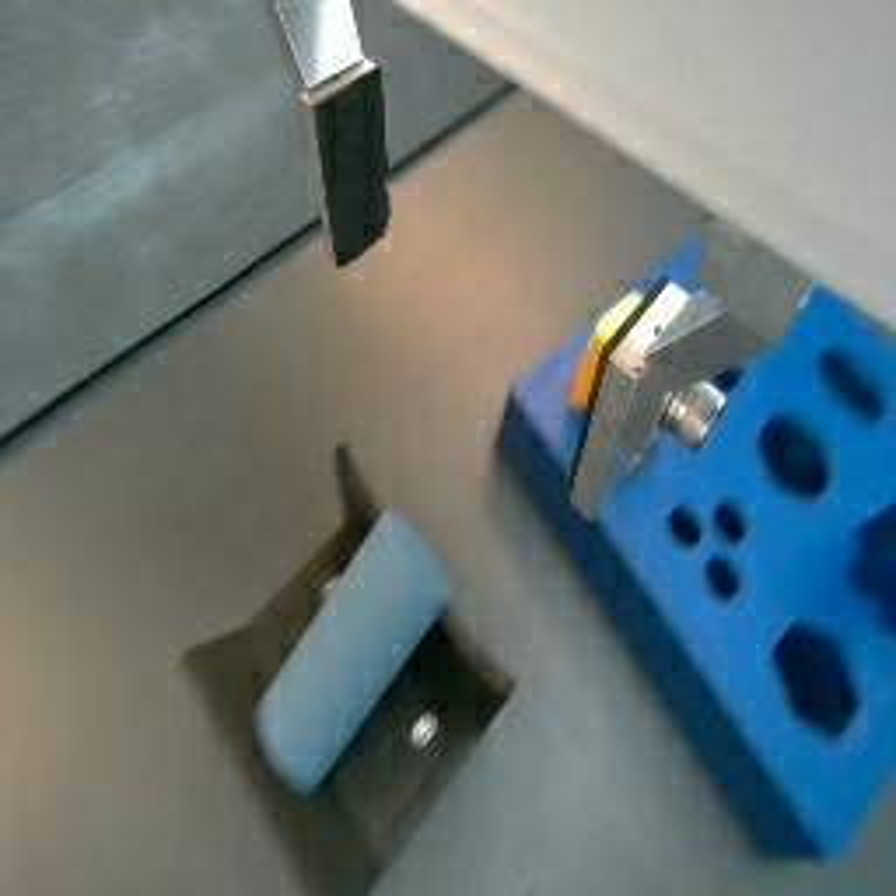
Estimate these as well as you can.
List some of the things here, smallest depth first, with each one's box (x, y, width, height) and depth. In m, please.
- light blue cylinder: [256, 511, 196, 283]; 0.237 m
- blue block with holes: [500, 287, 396, 571]; 0.287 m
- yellow plastic part: [567, 290, 77, 120]; 0.316 m

